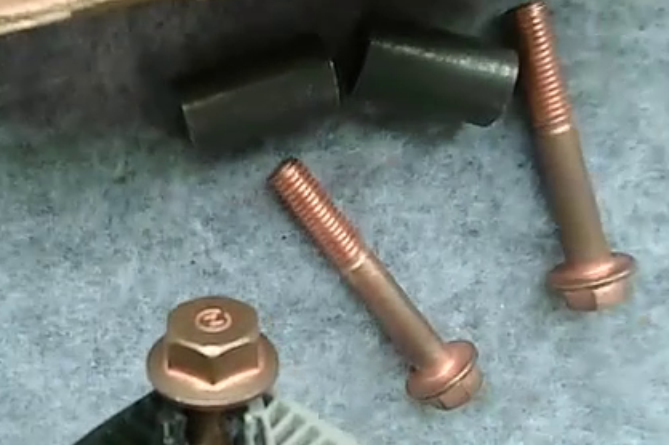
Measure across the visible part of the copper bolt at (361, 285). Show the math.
Physical size ≈ 6.7 cm
Endpoints: (282, 200), (468, 399)
Size in pixels = √((468 − 282)² + (399 − 200)²) = 272 px
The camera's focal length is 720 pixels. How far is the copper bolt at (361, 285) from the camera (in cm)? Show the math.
Distance from the camera = focal length × physical size / size in pixels = 720 × 6.7 / 272 = 17.7 cm
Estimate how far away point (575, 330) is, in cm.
19.0
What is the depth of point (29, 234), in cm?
17.6
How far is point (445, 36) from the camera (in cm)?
15.6
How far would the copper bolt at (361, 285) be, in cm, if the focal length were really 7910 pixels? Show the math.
Distance from the camera = focal length × physical size / size in pixels = 7910 × 6.7 / 272 = 194.8 cm
